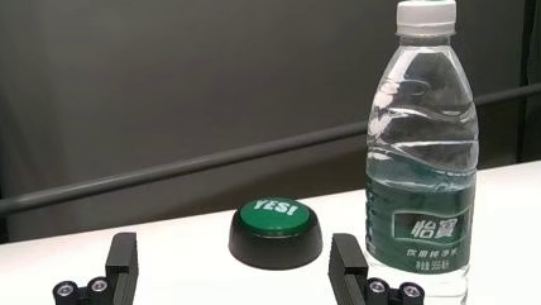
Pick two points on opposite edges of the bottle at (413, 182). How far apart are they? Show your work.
True size ≈ 5.9 cm
Edges: (367, 182), (474, 182)
Size in pixels = 474 - 367 = 107 px
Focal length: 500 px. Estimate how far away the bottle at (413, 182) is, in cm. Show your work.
Distance from the camera = focal length × true size / size in pixels = 500 × 5.9 / 107 = 27.6 cm
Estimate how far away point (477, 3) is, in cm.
116.2
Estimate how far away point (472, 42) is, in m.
1.184
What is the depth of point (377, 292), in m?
0.141
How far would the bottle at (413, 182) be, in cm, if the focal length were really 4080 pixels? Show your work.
Distance from the camera = focal length × true size / size in pixels = 4080 × 5.9 / 107 = 225.0 cm
